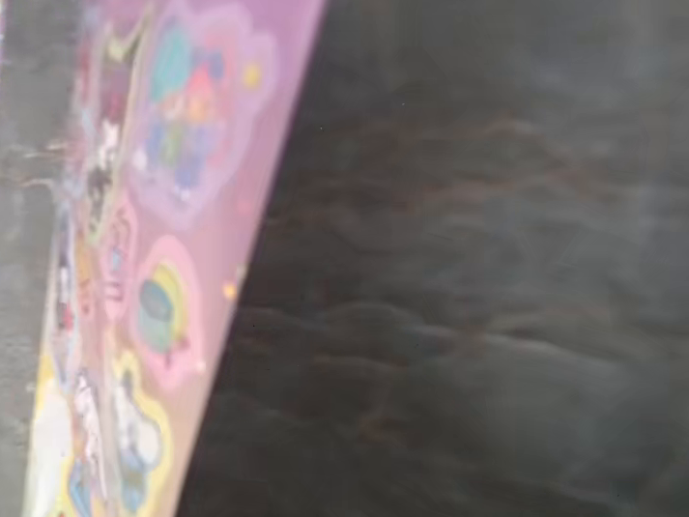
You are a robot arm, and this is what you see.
Check: the spot at pixel column 404, row 343 nearer than 2 in to camera? True or false?
Answer:
false
Give the range difference of the spot at pixel column 26, row 227 relative to the spot at pixel column 509, row 452. (in inches) Round it.
Answer:
approximately 2 in
How far away does the spot at pixel column 512, row 47 sit from the point where this was shot (inches)? Round it.
Answer:
approximately 3 in
Range to the spot at pixel column 11, row 78 (inches)? Round it.
Answer:
approximately 5 in
How far off is the spot at pixel column 477, row 290 from whoever took this picture (inches)? Round it.
Answer:
approximately 3 in
What's the range from the camera to the spot at pixel column 462, row 170 (inches)? Round it.
Answer:
approximately 3 in
Measure the spot at pixel column 509, row 452 to the spot at pixel column 26, row 227, straight line. (in inches) Round it.
Answer:
approximately 4 in
What's the 3D distance the spot at pixel column 512, row 47 to the spot at pixel column 11, row 78 (inches)? Round it.
Answer:
approximately 4 in
